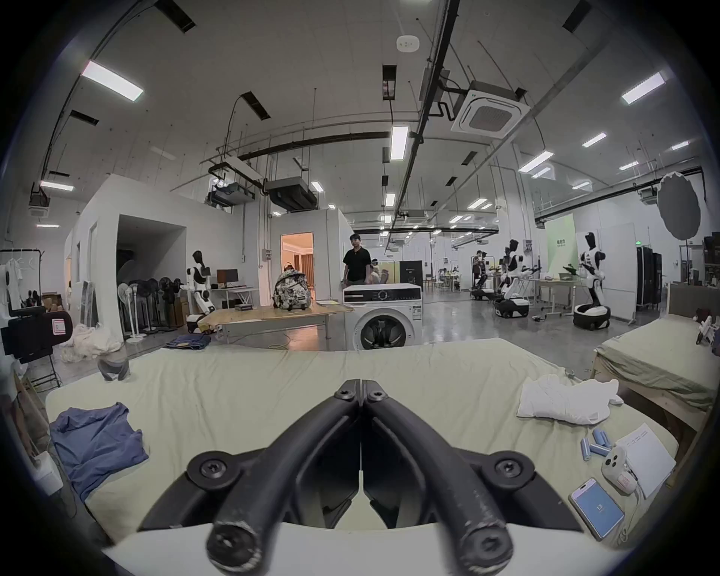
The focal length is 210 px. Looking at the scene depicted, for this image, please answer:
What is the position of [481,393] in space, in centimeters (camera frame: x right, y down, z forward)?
(38.5, 33.4, 55.4)

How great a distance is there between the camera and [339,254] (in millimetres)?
6522

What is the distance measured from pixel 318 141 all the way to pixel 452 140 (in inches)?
177.20

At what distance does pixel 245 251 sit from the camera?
19.536 feet

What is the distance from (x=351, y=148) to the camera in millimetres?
6105

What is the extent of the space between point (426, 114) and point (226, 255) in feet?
19.739

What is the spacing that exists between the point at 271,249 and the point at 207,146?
414.3 centimetres

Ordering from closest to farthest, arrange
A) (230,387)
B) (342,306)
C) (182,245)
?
1. (230,387)
2. (342,306)
3. (182,245)

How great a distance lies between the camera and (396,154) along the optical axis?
3.834 m

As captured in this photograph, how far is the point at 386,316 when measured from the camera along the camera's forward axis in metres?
1.591

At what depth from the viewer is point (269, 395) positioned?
620mm

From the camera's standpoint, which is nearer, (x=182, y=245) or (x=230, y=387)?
(x=230, y=387)

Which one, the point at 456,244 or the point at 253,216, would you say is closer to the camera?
the point at 253,216

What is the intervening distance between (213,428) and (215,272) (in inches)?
229.12

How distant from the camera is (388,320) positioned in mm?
1612

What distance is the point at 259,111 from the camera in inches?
150.00

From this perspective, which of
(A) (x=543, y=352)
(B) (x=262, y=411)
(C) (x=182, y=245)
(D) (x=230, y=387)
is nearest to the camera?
(B) (x=262, y=411)

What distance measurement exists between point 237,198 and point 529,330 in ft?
24.934

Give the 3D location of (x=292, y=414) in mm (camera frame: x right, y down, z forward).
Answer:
(-195, 366, 532)

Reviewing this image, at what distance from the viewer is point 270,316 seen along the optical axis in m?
1.219

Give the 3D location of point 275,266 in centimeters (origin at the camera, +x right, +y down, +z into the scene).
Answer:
(-279.2, -70.6, 664.5)

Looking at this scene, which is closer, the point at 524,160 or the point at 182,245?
the point at 182,245

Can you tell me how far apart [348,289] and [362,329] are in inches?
12.55
